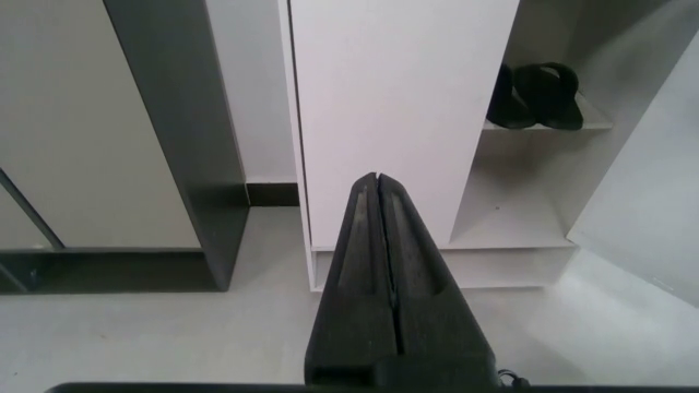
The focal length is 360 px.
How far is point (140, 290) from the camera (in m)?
0.724
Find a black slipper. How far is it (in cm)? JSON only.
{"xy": [544, 81], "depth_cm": 63.2}
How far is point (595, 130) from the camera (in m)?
0.596
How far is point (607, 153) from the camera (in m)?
0.565
